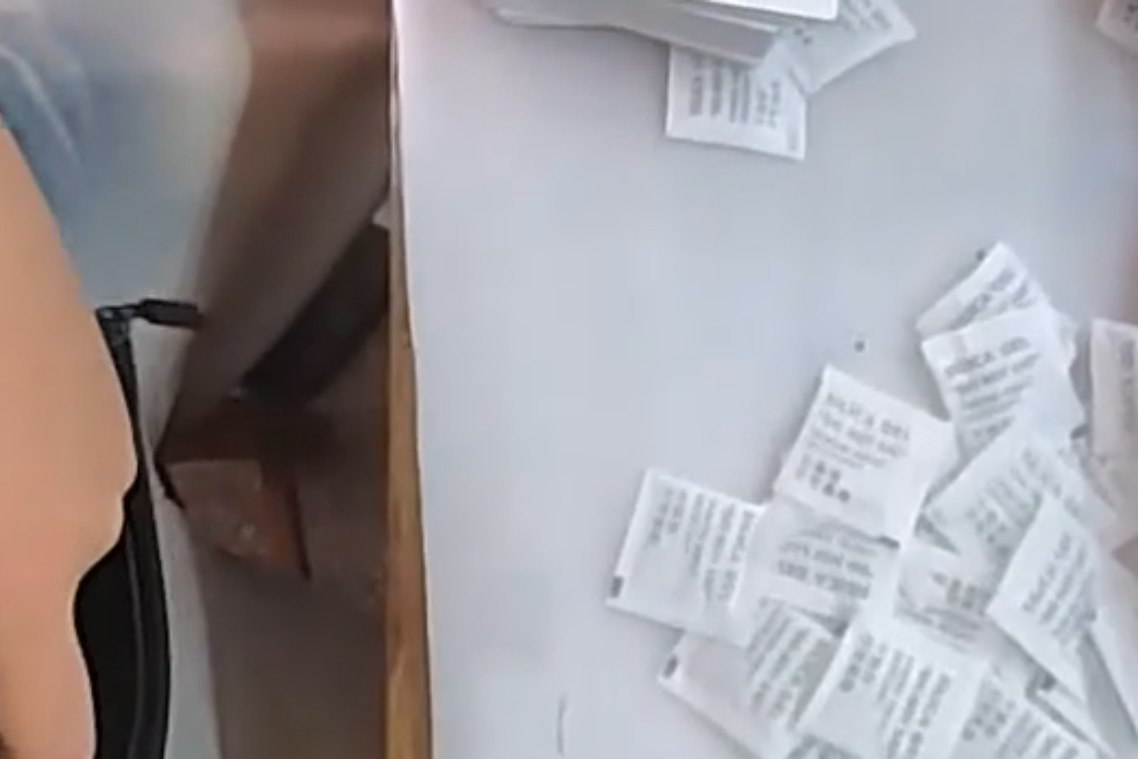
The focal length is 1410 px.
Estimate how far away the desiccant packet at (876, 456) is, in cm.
40.5
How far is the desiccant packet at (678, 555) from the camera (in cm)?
40.0
